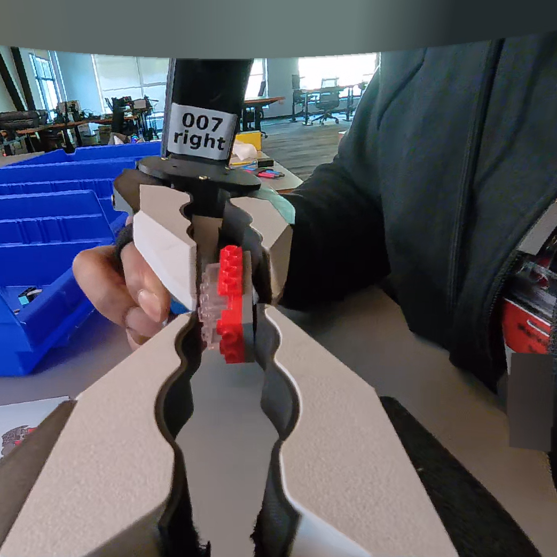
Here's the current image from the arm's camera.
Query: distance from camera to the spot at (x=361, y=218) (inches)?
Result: 17.0
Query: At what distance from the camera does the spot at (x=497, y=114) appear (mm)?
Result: 272
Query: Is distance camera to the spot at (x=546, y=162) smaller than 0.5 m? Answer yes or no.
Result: yes
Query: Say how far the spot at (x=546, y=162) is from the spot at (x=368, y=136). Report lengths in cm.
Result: 20.3
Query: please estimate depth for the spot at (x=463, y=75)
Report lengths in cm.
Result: 29.2
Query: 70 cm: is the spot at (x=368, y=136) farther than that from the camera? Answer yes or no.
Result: no
